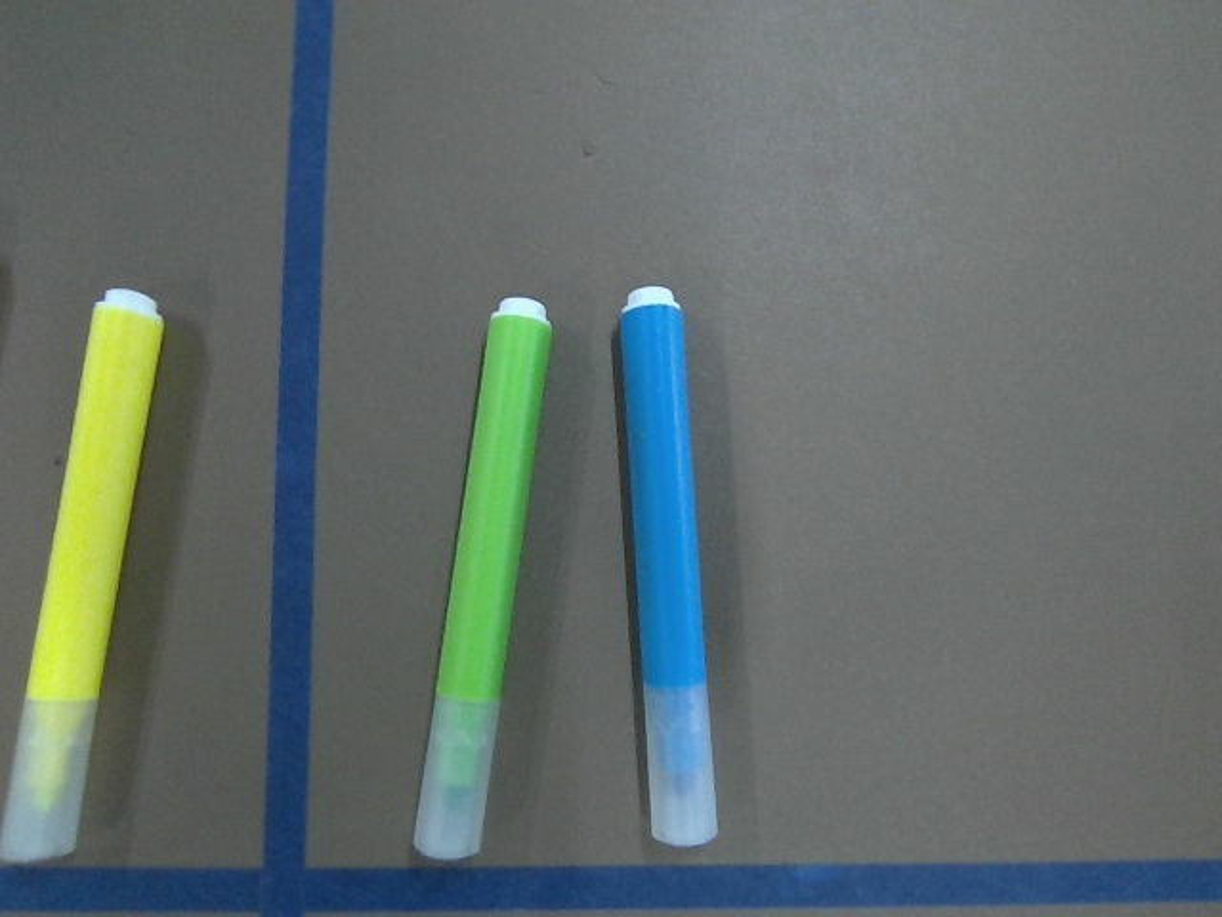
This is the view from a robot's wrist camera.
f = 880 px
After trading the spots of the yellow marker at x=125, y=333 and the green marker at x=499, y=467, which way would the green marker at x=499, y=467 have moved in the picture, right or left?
Left.
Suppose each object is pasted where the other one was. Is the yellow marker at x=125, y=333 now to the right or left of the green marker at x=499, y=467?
Right.
